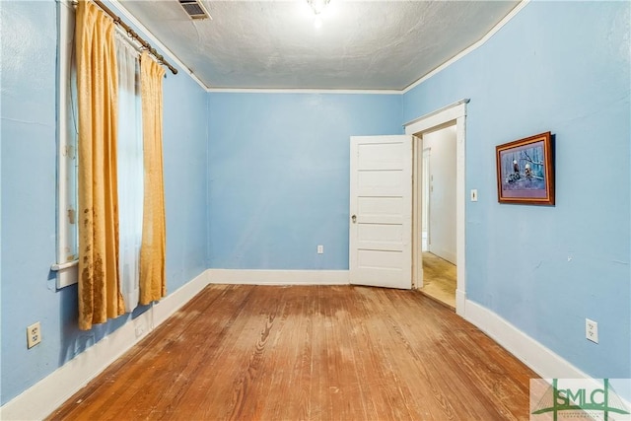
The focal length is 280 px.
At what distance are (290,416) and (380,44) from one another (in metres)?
3.08

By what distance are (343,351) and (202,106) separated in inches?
135

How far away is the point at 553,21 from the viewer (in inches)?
72.3

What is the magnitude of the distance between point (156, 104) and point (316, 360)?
2536 mm

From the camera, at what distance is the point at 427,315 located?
287cm

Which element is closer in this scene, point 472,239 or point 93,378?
point 93,378

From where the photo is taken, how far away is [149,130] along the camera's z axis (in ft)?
7.58

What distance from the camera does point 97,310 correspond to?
67.7 inches

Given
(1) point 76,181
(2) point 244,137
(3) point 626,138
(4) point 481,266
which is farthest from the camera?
(2) point 244,137

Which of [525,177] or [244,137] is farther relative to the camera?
[244,137]

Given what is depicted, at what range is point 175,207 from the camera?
119 inches

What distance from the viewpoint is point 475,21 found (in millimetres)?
2328

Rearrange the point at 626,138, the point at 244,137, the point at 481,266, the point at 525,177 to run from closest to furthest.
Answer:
the point at 626,138
the point at 525,177
the point at 481,266
the point at 244,137

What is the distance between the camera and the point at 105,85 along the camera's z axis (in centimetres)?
181

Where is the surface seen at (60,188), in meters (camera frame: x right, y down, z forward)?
(-1.49, -0.13, 1.62)

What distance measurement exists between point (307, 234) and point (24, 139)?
2967 millimetres

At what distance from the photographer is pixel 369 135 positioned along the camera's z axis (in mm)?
3910

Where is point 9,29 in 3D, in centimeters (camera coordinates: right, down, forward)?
(-151, -89, 136)

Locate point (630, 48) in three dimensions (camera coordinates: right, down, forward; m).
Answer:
(1.61, -0.82, 1.41)

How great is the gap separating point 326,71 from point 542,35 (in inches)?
80.8

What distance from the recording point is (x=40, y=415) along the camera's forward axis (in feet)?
4.93

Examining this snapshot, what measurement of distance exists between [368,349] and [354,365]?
0.84 ft

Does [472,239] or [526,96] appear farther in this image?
[472,239]
